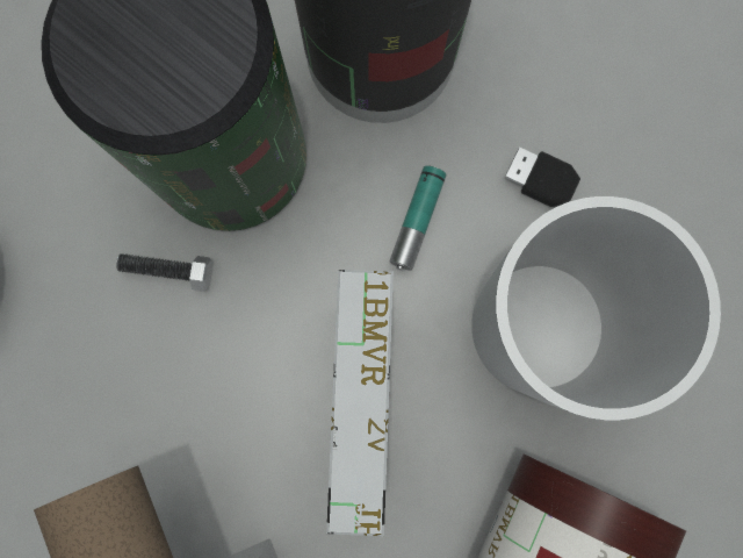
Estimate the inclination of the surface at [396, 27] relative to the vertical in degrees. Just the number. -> 0
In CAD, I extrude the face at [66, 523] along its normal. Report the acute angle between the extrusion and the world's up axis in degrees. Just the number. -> 11
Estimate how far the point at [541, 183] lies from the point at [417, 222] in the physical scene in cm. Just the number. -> 6
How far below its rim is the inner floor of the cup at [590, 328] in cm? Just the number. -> 9
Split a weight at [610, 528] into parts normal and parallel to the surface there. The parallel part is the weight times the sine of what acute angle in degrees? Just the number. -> 4
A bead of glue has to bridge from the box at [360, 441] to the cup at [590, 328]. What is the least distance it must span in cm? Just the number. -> 3
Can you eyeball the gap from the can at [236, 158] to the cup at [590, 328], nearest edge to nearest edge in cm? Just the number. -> 8
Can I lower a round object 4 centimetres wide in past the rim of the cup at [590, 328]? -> yep
